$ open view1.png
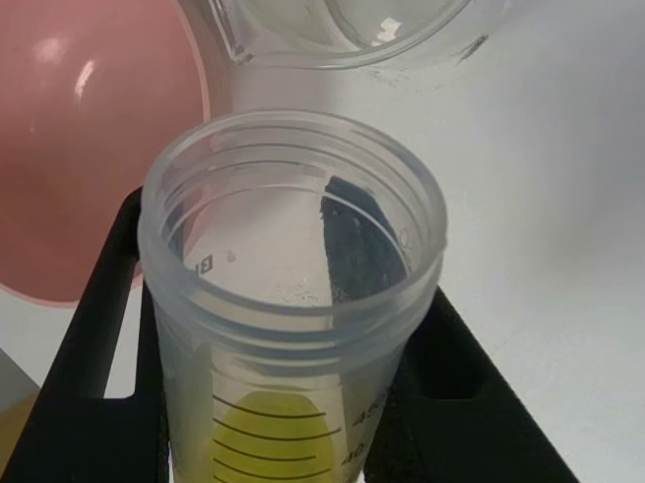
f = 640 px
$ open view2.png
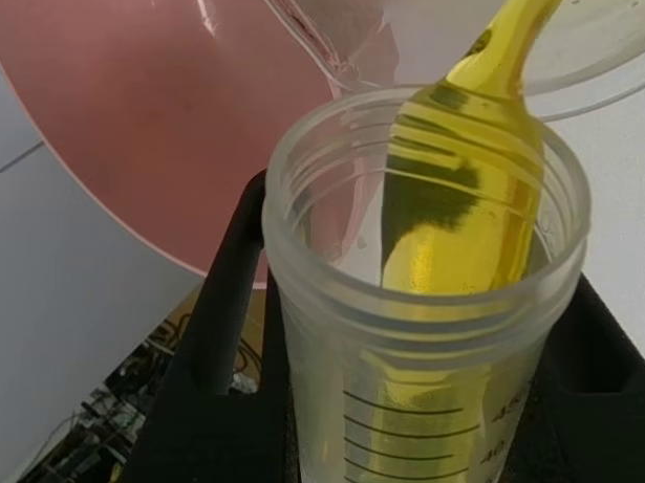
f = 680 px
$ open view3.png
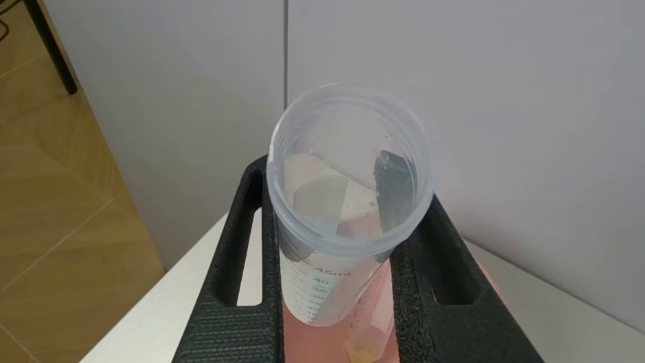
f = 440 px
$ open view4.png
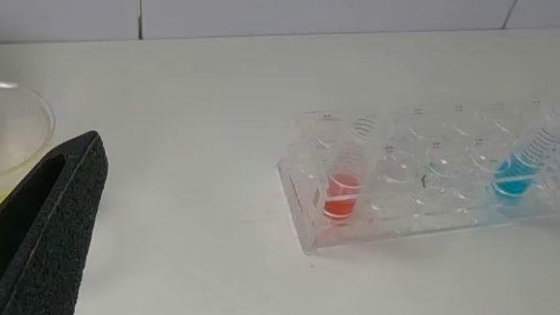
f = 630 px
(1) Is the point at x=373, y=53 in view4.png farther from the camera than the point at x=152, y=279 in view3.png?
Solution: no
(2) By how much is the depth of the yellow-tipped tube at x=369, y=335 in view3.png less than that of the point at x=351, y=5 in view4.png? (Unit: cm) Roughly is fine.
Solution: 30 centimetres
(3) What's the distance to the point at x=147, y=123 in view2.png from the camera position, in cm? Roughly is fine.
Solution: ~27 centimetres
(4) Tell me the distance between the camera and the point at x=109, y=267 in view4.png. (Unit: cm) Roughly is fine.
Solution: ~44 centimetres
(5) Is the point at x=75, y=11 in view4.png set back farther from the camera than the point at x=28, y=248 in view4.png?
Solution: yes
